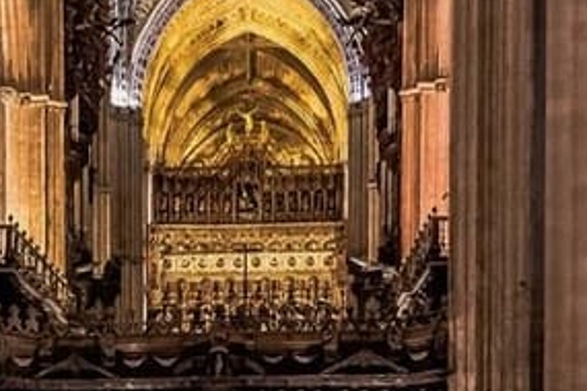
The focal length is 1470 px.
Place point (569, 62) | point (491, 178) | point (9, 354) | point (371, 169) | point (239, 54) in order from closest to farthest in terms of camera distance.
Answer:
point (569, 62)
point (491, 178)
point (9, 354)
point (371, 169)
point (239, 54)

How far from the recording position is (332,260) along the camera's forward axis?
52016 mm

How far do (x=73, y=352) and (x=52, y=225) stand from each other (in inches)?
301

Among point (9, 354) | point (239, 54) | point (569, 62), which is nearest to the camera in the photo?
point (569, 62)

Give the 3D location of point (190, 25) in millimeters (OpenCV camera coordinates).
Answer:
(-3858, -6373, 54775)

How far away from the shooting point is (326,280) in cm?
5185

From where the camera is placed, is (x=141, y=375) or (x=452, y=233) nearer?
(x=452, y=233)

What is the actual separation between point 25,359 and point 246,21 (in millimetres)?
33229

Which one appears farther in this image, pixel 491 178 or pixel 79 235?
pixel 79 235

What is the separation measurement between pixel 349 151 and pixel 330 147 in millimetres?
15136

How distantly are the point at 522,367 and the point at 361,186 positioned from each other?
28310 millimetres

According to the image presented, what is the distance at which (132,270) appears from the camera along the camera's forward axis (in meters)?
48.7

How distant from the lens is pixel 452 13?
21.7 metres

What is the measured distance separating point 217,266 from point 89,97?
55.1ft

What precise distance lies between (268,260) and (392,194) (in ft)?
54.8

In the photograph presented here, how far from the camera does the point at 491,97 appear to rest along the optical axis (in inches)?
796

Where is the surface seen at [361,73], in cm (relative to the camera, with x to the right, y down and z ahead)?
(219, -394, 4729)

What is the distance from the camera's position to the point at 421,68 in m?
30.7

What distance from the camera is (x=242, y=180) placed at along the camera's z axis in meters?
53.0

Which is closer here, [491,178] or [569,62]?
[569,62]

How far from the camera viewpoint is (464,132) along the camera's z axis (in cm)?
2093

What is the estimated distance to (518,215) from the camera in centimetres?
1931

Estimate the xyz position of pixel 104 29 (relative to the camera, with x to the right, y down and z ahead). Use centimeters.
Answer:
(-480, -420, 3691)
